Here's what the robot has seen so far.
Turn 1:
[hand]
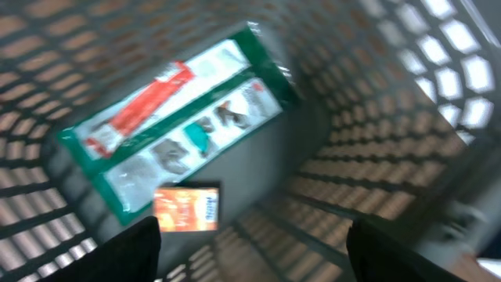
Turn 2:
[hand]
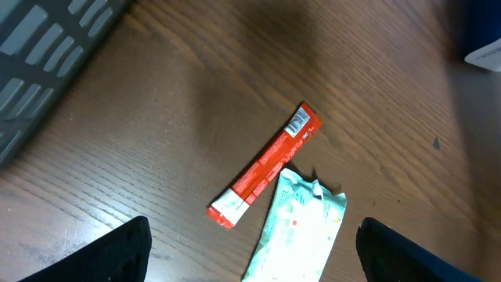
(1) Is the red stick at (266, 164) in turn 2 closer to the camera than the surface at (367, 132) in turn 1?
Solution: Yep
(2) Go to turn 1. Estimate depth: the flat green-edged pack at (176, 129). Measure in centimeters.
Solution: 33.7 cm
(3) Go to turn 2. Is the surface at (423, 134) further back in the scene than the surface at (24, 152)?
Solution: Yep
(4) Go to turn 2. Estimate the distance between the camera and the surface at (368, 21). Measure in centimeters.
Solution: 30.8 cm
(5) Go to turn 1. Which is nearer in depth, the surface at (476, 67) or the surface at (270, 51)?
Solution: The surface at (476, 67)
